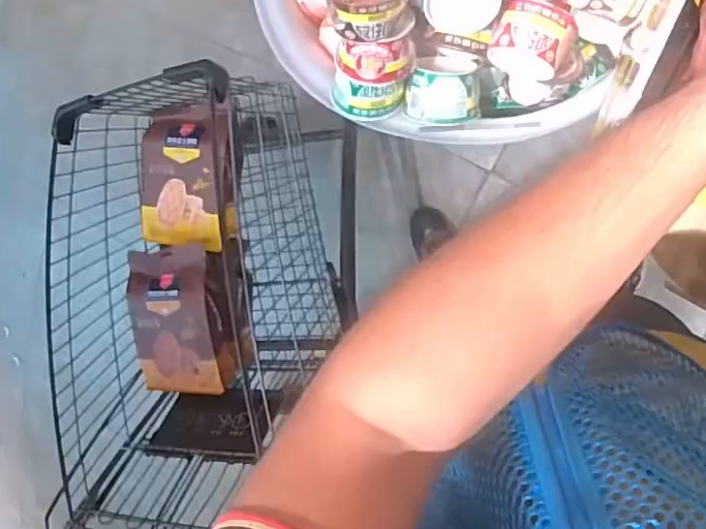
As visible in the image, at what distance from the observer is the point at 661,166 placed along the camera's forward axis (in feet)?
0.882

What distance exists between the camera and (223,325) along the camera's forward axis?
108.2 cm

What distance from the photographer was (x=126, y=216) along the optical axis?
1118 millimetres

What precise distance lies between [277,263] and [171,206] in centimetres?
22.3

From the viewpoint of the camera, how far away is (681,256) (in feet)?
1.990

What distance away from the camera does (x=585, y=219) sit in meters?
0.268

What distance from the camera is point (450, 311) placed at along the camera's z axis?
25.9 centimetres

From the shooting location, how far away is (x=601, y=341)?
1.585 feet

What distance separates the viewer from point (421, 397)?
10.12 inches

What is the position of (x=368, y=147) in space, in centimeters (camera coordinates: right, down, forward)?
(2.9, -29.5, 161.9)

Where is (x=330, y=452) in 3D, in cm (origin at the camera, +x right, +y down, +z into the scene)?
(-1.1, 7.2, 24.3)

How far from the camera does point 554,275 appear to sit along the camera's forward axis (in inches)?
10.59

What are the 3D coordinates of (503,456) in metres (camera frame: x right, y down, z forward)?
(0.073, 0.096, 0.303)
